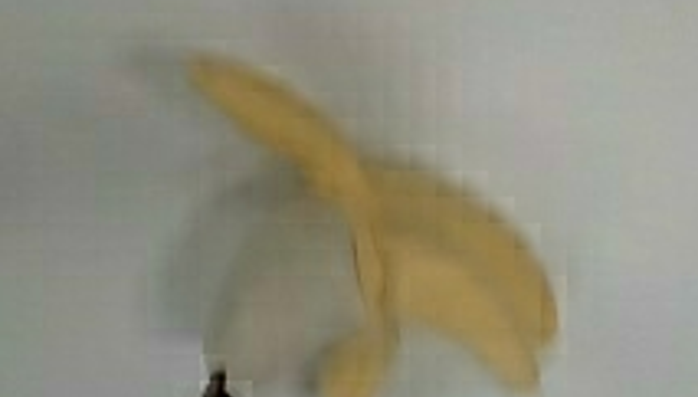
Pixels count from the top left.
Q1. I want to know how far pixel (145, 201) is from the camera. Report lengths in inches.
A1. 12.3 inches

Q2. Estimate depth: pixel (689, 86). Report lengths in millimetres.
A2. 325 millimetres

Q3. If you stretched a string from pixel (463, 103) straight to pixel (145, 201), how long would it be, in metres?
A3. 0.104 metres

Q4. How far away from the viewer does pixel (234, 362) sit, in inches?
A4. 12.2 inches

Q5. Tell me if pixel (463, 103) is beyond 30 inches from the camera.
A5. no

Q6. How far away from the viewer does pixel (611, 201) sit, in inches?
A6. 12.5 inches

